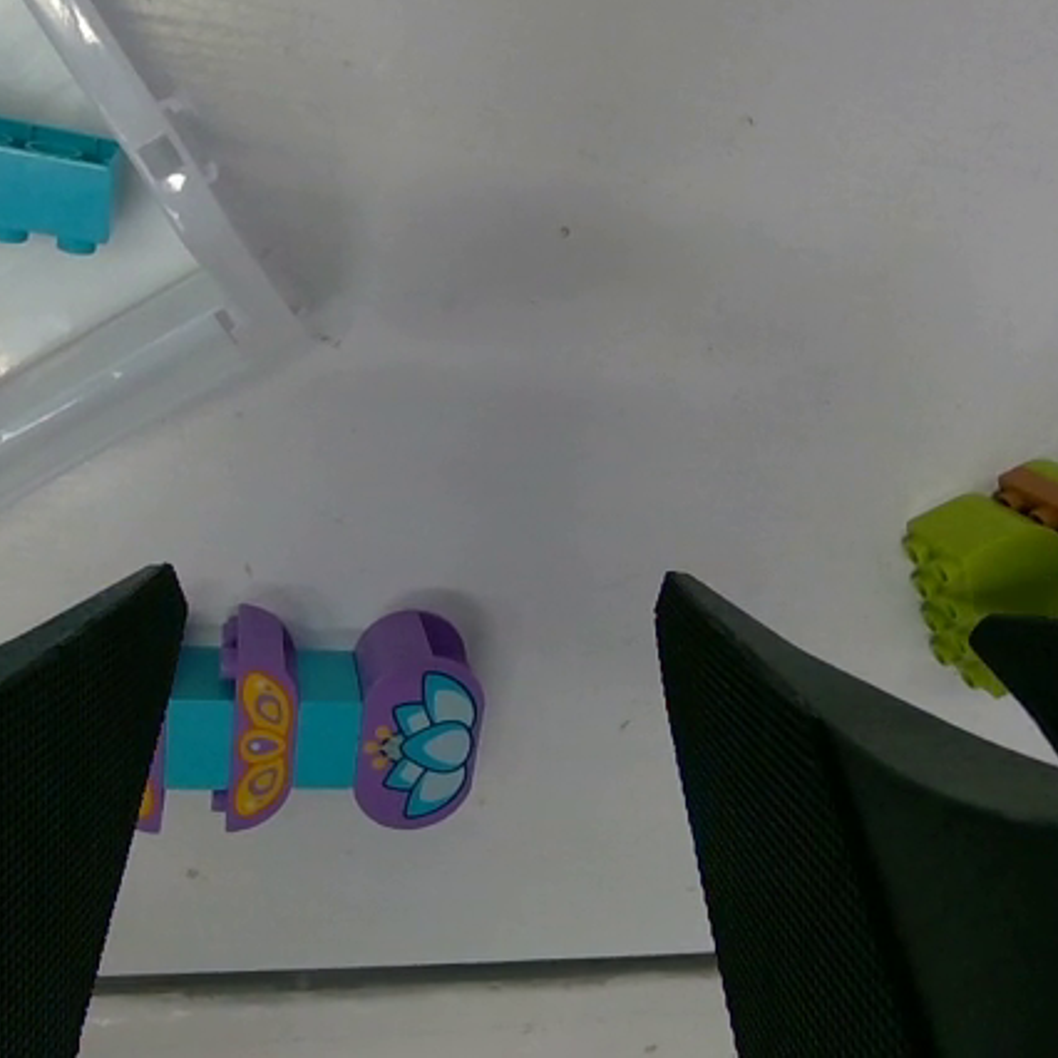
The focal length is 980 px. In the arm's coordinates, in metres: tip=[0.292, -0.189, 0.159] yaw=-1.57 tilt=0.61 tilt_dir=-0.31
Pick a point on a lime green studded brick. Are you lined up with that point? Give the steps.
Lime green studded brick: at (984, 562)
Going straight down, the gripper lands at: (331, 379)
Offset right in the image ≈ 0.212 m
Offset up in the image ≈ -0.063 m
Image right, in the arm's axes = (cos(yaw), sin(yaw)) = (cos(-1.57), sin(-1.57)) = (0.001, -1.000)
Image up, in the arm's axes = (-sin(yaw), cos(yaw)) = (1.000, 0.001)
Move = offset right × image right + offset up × image up = 0.212 × (0.001, -1.000) + (-0.063) × (1.000, 0.001) = (-0.063, -0.212) m
Target = tip + move = (0.292, -0.189) + (-0.063, -0.212) = (0.229, -0.401) m
Distance to move = √((-0.063)² + (-0.212)²) = 0.221 m
Lined up (within 0.02 m)? 0.221 ≥ 0.02, so no
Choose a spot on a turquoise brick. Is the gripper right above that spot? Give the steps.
Turquoise brick: at (326, 674)
Going straight down, the gripper lands at: (331, 379)
Offset right in the image ≈ -0.005 m
Offset up in the image ≈ -0.092 m
Image right, in the arm's axes = (cos(yaw), sin(yaw)) = (cos(-1.57), sin(-1.57)) = (0.001, -1.000)
Image up, in the arm's axes = (-sin(yaw), cos(yaw)) = (1.000, 0.001)
Move = offset right × image right + offset up × image up = -0.005 × (0.001, -1.000) + (-0.092) × (1.000, 0.001) = (-0.092, 0.005) m
Target = tip + move = (0.292, -0.189) + (-0.092, 0.005) = (0.200, -0.184) m
Distance to move = √((-0.092)² + 0.005²) = 0.092 m
Lined up (within 0.02 m)? 0.092 ≥ 0.02, so no
